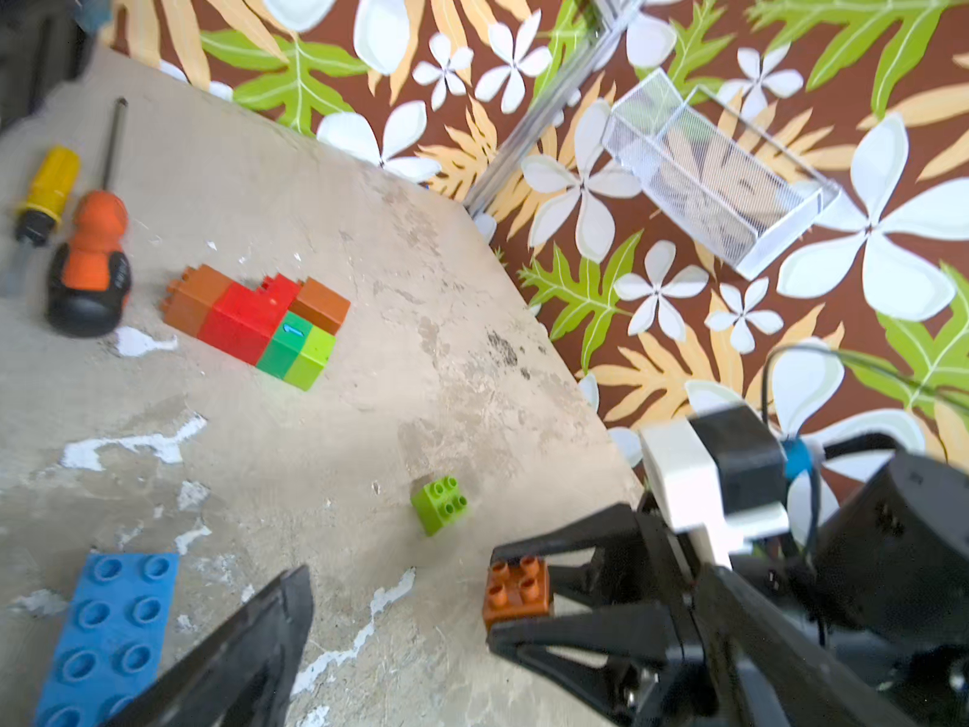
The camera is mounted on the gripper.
<question>To blur out the blue brick seen at (105, 664) for privacy, which half of the image should I blur, right or left? Answer in JSON.</question>
<answer>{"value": "left"}</answer>
<question>For a viewer looking at a mirror reflection of this photo, which item sits on the left-hand side, the blue brick seen at (105, 664) or the orange-brown brick seen at (520, 583)? Answer in JSON.</question>
<answer>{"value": "the orange-brown brick"}</answer>
